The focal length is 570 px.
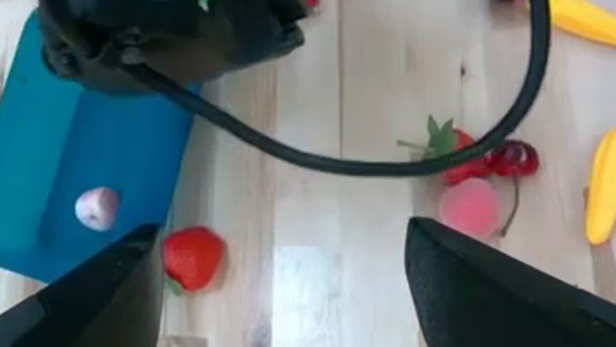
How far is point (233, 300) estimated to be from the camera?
371 millimetres

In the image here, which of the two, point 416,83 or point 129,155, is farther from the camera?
point 129,155

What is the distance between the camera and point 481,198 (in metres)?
0.324

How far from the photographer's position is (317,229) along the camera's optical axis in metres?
0.367

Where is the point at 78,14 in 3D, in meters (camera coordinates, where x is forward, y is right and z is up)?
(0.163, -0.070, 0.048)

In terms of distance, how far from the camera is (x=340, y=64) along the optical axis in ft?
1.270

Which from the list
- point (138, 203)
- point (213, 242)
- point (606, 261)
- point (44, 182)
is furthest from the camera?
point (44, 182)

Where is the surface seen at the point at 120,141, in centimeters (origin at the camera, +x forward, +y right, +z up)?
(40.5, -13.8, 2.3)

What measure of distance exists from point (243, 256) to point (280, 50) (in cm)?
16.7

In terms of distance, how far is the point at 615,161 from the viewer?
0.320m

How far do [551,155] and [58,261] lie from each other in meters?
0.324

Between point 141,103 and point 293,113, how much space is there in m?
0.116

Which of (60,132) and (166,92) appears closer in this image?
(166,92)

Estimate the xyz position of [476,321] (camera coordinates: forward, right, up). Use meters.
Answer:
(0.085, 0.023, -0.021)

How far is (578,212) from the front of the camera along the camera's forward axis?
332 mm

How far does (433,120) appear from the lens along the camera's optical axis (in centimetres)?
36.2

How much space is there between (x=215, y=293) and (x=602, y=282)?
0.725 feet

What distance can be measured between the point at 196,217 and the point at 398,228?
0.136m

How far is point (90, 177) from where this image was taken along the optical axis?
1.323ft

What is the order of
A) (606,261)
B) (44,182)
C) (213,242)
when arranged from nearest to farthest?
(606,261) < (213,242) < (44,182)

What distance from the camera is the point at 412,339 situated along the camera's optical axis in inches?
13.37

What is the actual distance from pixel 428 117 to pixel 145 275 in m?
0.298

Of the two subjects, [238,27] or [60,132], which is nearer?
[238,27]
